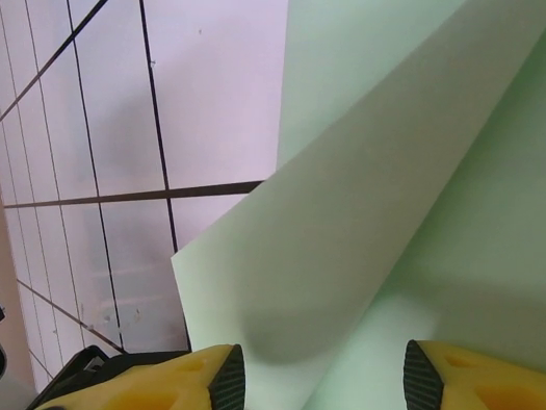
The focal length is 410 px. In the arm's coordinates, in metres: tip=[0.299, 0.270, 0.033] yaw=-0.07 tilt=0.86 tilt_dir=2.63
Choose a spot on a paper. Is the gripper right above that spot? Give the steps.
Paper: pixel (370, 167)
Spot straight below the gripper: (381, 336)
Error right in the image ≈ 0.005 m, ignoring height (the point only appears left of the landing spot because of the viewpoint)
Error up in the image ≈ 0.043 m
Image right, in the arm's axes = (cos(yaw), sin(yaw)) = (cos(-0.07), sin(-0.07)) = (0.998, -0.070)
Image up, in the arm's axes = (-sin(yaw), cos(yaw)) = (0.070, 0.998)
Move = error right × image right + error up × image up = 0.005 × (0.998, -0.070) + 0.043 × (0.070, 0.998) = (0.008, 0.043) m
Target = tip + move = (0.299, 0.270) + (0.008, 0.043) = (0.307, 0.313) m
Distance to move = √(0.008² + 0.043²) = 0.044 m
Lined up (within 0.02 m)? 0.044 ≥ 0.02, so no
